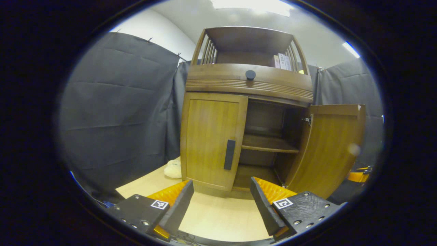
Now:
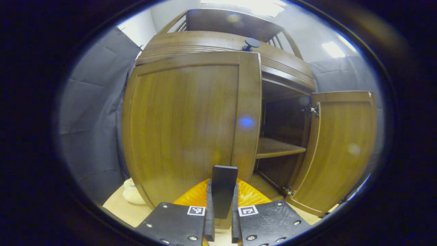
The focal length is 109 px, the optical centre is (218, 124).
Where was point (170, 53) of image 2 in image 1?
[204, 84]
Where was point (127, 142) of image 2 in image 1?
[183, 133]
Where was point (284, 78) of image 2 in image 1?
[278, 96]
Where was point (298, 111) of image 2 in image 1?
[300, 119]
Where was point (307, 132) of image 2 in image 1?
[302, 137]
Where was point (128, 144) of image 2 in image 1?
[183, 134]
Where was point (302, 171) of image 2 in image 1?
[294, 168]
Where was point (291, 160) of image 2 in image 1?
[291, 158]
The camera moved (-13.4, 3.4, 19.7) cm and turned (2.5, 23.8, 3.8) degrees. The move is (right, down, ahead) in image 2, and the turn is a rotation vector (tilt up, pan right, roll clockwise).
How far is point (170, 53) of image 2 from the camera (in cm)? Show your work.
In image 1: (204, 84)
Lens distortion: too large to triangulate
Estimated depth: about 20.3 cm
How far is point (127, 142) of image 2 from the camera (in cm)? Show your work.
In image 1: (183, 133)
Lens distortion: too large to triangulate
Estimated depth: about 18.3 cm
